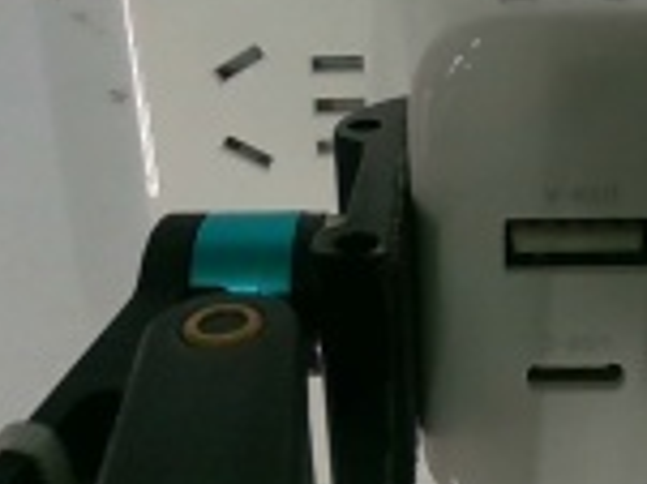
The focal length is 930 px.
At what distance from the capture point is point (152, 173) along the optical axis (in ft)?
0.487

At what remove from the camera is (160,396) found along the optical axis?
0.070m

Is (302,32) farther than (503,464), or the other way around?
(302,32)

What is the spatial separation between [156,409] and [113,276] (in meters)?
0.123

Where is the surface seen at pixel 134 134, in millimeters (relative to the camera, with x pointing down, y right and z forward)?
(-20, -34, 176)

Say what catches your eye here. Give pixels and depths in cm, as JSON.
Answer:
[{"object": "white USB charger", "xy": [580, 250], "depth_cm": 9.0}]

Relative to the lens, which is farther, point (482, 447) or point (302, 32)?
point (302, 32)

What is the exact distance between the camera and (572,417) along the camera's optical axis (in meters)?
0.097

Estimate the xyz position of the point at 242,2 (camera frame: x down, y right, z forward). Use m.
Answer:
(-0.035, -0.011, 0.136)

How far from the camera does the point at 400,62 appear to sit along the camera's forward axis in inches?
5.37

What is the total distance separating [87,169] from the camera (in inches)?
7.07

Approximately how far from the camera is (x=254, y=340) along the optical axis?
0.076 metres

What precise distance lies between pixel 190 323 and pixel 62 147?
0.357 feet

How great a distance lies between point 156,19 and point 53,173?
53 mm

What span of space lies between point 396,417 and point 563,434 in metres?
0.020

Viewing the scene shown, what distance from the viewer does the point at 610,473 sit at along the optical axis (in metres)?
0.098

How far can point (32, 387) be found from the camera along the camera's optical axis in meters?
0.200

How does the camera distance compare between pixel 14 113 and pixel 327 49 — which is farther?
pixel 14 113
